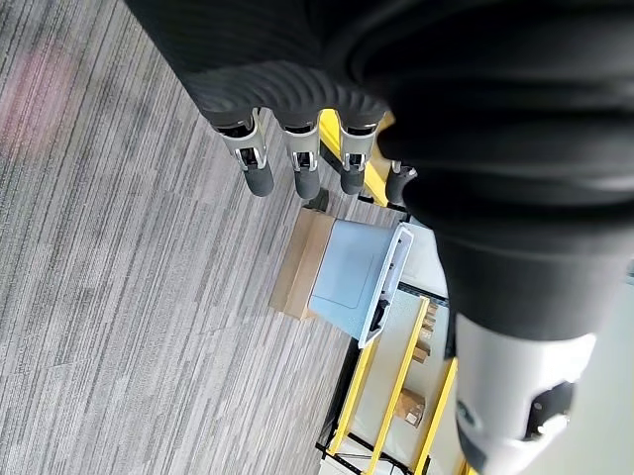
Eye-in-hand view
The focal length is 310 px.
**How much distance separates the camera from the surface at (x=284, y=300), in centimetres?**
104.2 cm

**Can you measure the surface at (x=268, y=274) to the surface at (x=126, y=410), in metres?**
0.492 m

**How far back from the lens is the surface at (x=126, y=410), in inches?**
28.5 in

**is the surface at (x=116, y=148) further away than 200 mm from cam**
Yes

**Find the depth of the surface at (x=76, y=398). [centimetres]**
60.7 cm

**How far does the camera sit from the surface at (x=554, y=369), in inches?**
2.4 in

